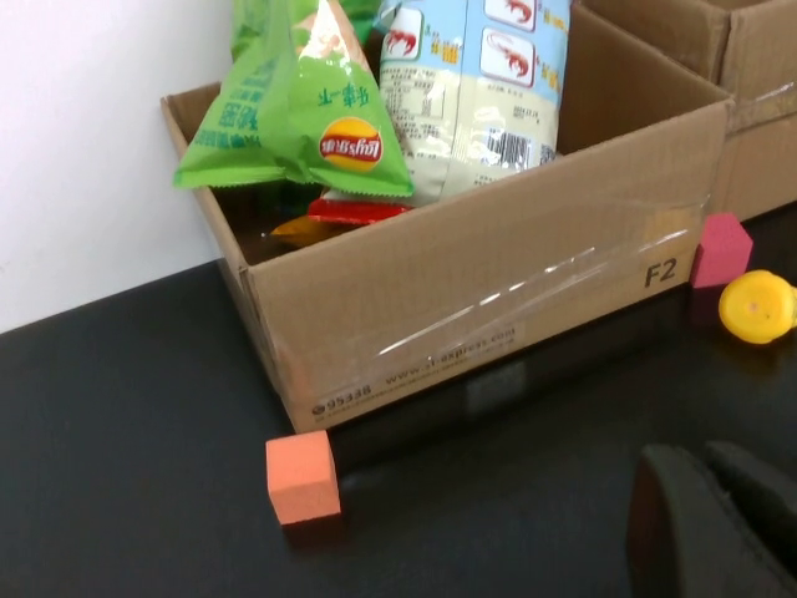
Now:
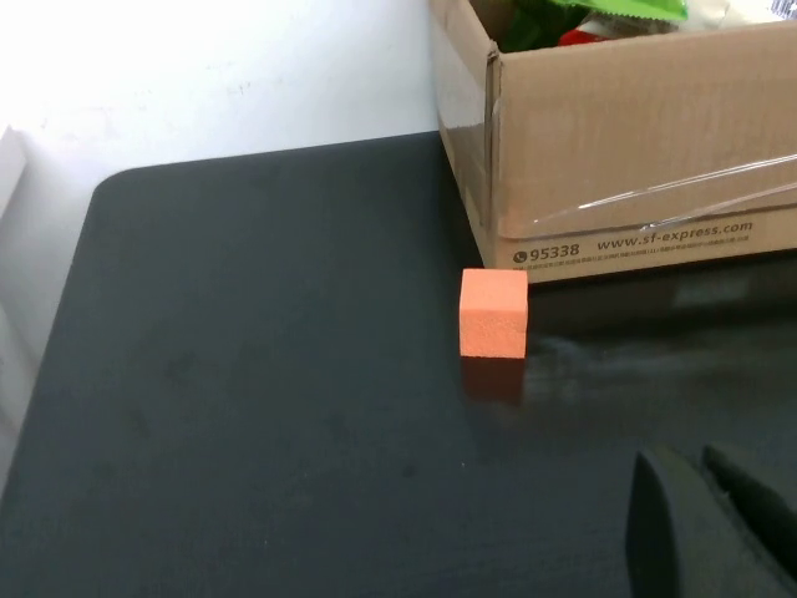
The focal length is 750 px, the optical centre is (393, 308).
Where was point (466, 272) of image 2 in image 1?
[268, 445]
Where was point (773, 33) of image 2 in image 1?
[488, 194]
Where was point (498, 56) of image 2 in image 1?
[248, 270]
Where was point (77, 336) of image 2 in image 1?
out of view
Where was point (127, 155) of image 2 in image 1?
out of view
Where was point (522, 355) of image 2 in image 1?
[338, 510]
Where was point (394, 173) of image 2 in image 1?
[183, 319]
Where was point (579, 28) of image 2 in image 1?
[323, 197]
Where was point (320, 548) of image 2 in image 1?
out of view
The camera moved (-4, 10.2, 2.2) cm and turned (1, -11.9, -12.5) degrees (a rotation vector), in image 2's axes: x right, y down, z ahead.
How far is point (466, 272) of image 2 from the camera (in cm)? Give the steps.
Same point in image 1: (268, 445)
Lens distortion: small
Corrected for the turn = (268, 445) rotated by (-1, 11.9, 12.5) degrees = (396, 443)
Parallax in y = 443 − 272 = 171 px
Pixels from centre = 443 − 308 = 135 px
Depth = (focal length × move down − pixels from centre × move ahead) ÷ parallax = (750 × 10.2 − 135 × 2.2) ÷ 171 = (7650 − 297) ÷ 171 = 7353 ÷ 171 = 43.0 cm
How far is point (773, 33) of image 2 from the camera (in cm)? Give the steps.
Same point in image 1: (488, 194)
Lens distortion: small
Corrected for the turn = (488, 194) rotated by (-1, 11.9, 12.5) degrees = (674, 244)
Parallax in y = 244 − 33 = 211 px
Pixels from centre = 244 − 308 = -64 px
Depth = (focal length × move down − pixels from centre × move ahead) ÷ parallax = (750 × 10.2 − (-64) × 2.2) ÷ 211 = (7650 − (-140.8)) ÷ 211 = 7790.8 ÷ 211 = 36.9 cm
